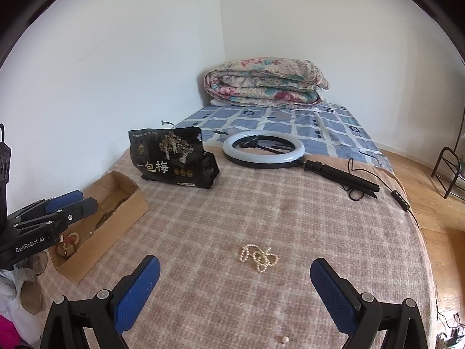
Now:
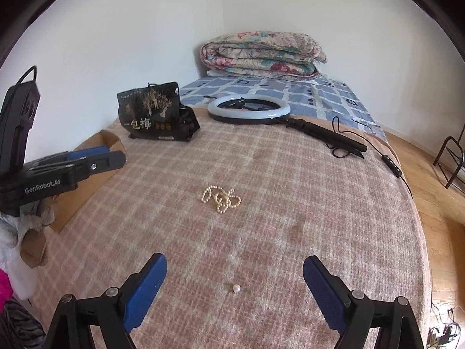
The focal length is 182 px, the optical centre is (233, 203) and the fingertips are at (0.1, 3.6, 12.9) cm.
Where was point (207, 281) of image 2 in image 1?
[258, 337]
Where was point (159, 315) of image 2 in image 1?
out of view
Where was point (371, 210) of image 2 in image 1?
[386, 252]
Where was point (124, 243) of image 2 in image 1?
[164, 306]
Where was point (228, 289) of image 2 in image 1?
[277, 341]
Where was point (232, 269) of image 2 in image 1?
[279, 324]
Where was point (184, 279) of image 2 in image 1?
[236, 338]
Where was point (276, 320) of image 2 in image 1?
out of view
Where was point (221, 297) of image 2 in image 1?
[272, 348]
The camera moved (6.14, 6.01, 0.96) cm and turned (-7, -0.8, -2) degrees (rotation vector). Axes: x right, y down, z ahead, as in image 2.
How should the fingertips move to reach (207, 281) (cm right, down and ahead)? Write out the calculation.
Match in image 1: (258, 337)
Lens distortion: too large to triangulate
Estimated depth: about 20.1 cm
Right of the camera: about -3.0 cm
Down from the camera: about 9.2 cm
From the fingertips = (right, down, depth) - fingertips = (-3.0, 9.2, 20.1) - (0.1, 3.6, 12.9) = (-3.1, 5.6, 7.2) cm
Between the fingers? no
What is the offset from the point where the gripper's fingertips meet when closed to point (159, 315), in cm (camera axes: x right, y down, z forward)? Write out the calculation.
Match in image 1: out of view, so can't triangulate
Estimated depth: about 17.4 cm
Right of the camera: about -8.8 cm
Down from the camera: about 13.2 cm
From the fingertips = (right, down, depth) - fingertips = (-8.8, 13.2, 17.4) - (0.1, 3.6, 12.9) = (-8.9, 9.6, 4.5) cm
Between the fingers? no
